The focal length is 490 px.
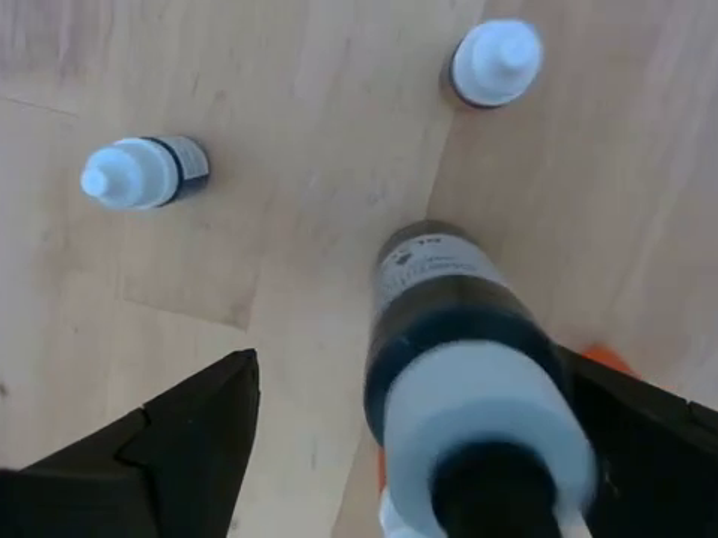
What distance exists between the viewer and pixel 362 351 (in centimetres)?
16.8

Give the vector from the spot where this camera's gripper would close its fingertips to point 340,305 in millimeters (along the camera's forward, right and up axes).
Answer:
(54, -14, 8)

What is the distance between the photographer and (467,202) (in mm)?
149

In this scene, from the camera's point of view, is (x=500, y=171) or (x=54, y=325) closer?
(x=500, y=171)

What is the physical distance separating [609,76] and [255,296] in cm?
12.5

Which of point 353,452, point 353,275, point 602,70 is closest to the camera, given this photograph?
point 602,70

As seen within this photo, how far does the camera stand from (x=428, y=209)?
0.495ft

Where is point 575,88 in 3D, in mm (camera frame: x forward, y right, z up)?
(135, 59, 50)

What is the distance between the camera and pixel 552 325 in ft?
0.528

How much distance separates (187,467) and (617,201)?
13.5 cm

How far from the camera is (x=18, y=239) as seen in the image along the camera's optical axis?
16.1cm

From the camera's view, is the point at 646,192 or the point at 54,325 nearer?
the point at 646,192

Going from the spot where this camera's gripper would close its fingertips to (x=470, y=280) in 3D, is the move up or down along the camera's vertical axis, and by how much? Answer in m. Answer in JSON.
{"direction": "up", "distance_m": 0.018}

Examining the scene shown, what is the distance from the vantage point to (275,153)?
14.8 centimetres

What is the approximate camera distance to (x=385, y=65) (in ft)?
0.452

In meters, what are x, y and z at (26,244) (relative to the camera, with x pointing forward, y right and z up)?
(0.161, -0.114, 0.008)

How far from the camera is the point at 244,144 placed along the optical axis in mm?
147

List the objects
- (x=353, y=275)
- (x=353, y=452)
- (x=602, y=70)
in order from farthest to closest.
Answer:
1. (x=353, y=452)
2. (x=353, y=275)
3. (x=602, y=70)

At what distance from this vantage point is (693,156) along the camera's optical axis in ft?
0.452

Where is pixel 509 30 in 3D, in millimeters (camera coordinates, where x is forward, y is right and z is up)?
(95, 29, 47)

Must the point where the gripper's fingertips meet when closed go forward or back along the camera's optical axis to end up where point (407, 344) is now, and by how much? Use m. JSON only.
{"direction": "back", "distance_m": 0.032}

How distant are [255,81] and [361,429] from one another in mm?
124

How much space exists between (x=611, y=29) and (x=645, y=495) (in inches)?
4.55

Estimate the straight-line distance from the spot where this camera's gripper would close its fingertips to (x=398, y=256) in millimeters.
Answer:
28

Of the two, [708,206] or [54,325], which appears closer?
[708,206]

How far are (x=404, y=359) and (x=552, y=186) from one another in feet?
0.303

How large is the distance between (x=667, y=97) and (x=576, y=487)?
117 millimetres
